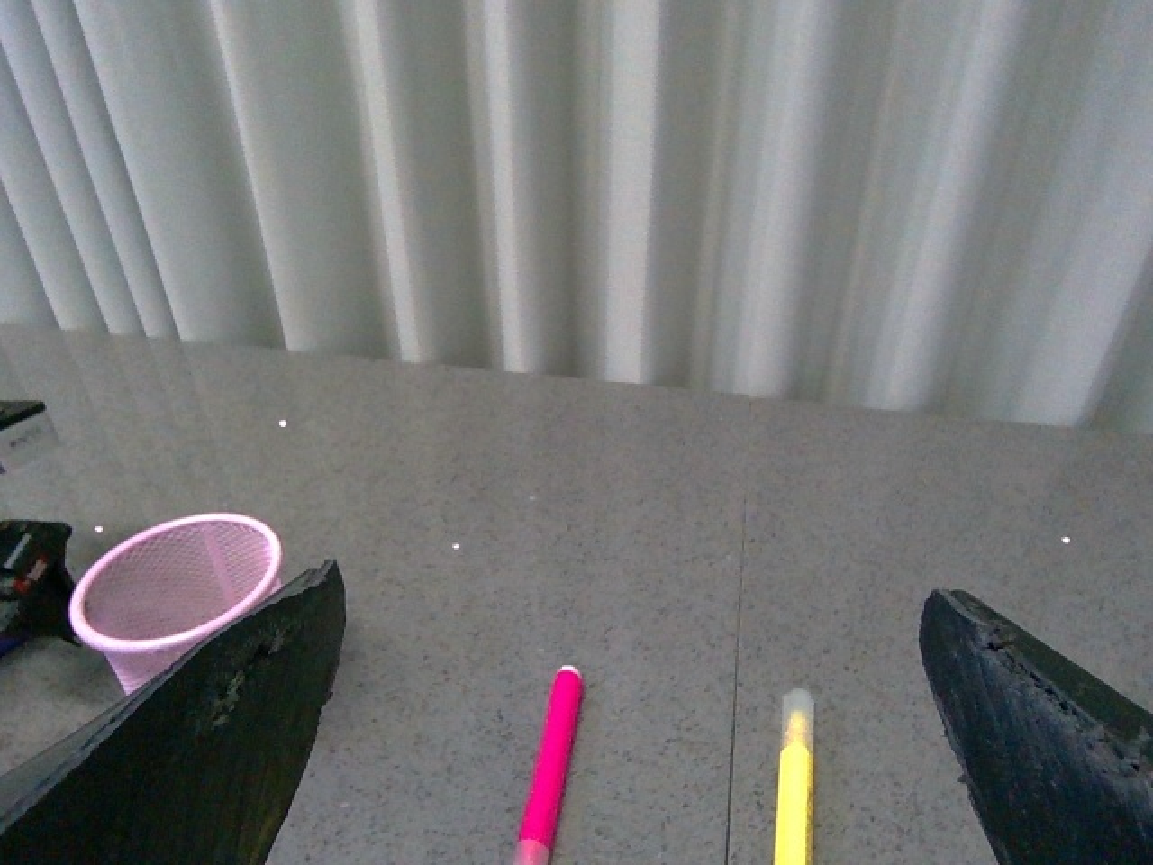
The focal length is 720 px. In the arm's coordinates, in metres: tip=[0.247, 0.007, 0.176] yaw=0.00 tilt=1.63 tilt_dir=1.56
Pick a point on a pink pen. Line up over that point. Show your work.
Pink pen: pixel (543, 810)
Spot straight below the gripper: below the image
Gap right in the image ≈ -0.030 m
Gap up in the image ≈ 0.130 m
Image right, in the arm's axes = (cos(yaw), sin(yaw)) = (cos(0.00), sin(0.00)) = (1.000, 0.000)
Image up, in the arm's axes = (-sin(yaw), cos(yaw)) = (0.000, 1.000)
Move = gap right * image right + gap up * image up = -0.030 * (1.000, 0.000) + 0.130 * (0.000, 1.000) = (-0.030, 0.130) m
New position = tip + move = (0.247, 0.007) + (-0.030, 0.130) = (0.217, 0.137) m
Distance to move = sqrt((-0.030)^2 + 0.130^2) = 0.133 m
Already lined up (within 0.02 m)? 0.133 >= 0.02, so no
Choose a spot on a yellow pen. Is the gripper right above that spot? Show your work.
Yellow pen: pixel (795, 784)
Spot straight below the gripper: below the image
Gap right in the image ≈ 0.084 m
Gap up in the image ≈ 0.139 m
Image right, in the arm's axes = (cos(yaw), sin(yaw)) = (cos(0.00), sin(0.00)) = (1.000, 0.000)
Image up, in the arm's axes = (-sin(yaw), cos(yaw)) = (0.000, 1.000)
Move = gap right * image right + gap up * image up = 0.084 * (1.000, 0.000) + 0.139 * (0.000, 1.000) = (0.084, 0.139) m
New position = tip + move = (0.247, 0.007) + (0.084, 0.139) = (0.331, 0.146) m
Distance to move = sqrt(0.084^2 + 0.139^2) = 0.162 m
Lined up (within 0.02 m)? 0.162 >= 0.02, so no
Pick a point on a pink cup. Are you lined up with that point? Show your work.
Pink cup: pixel (190, 575)
Spot straight below the gripper: below the image
Gap right in the image ≈ -0.212 m
Gap up in the image ≈ 0.217 m
Image right, in the arm's axes = (cos(yaw), sin(yaw)) = (cos(0.00), sin(0.00)) = (1.000, 0.000)
Image up, in the arm's axes = (-sin(yaw), cos(yaw)) = (0.000, 1.000)
Move = gap right * image right + gap up * image up = -0.212 * (1.000, 0.000) + 0.217 * (0.000, 1.000) = (-0.212, 0.217) m
New position = tip + move = (0.247, 0.007) + (-0.212, 0.217) = (0.035, 0.224) m
Distance to move = sqrt((-0.212)^2 + 0.217^2) = 0.303 m
Lined up (within 0.02 m)? 0.303 >= 0.02, so no
